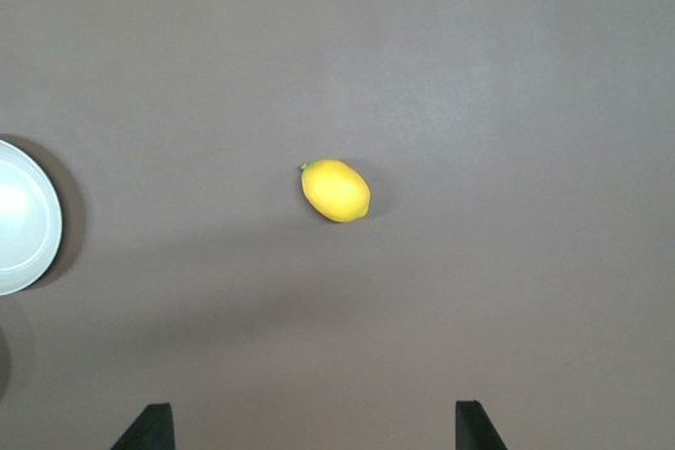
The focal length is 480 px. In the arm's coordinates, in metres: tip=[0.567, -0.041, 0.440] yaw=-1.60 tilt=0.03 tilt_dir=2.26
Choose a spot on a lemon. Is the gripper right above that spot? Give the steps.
Lemon: at (335, 189)
Spot straight below the gripper: (344, 233)
Gap right in the image ~ -0.008 m
Gap up in the image ~ 0.057 m
Image right, in the arm's axes = (cos(yaw), sin(yaw)) = (cos(-1.60), sin(-1.60)) = (-0.029, -1.000)
Image up, in the arm's axes = (-sin(yaw), cos(yaw)) = (1.000, -0.029)
Move = gap right * image right + gap up * image up = -0.008 * (-0.029, -1.000) + 0.057 * (1.000, -0.029) = (0.057, 0.006) m
Goal = tip + move = (0.567, -0.041) + (0.057, 0.006) = (0.624, -0.035) m
Length of the move = sqrt(0.057**2 + 0.006**2) = 0.057 m
Lined up (within 0.02 m)? 0.057 >= 0.02, so no
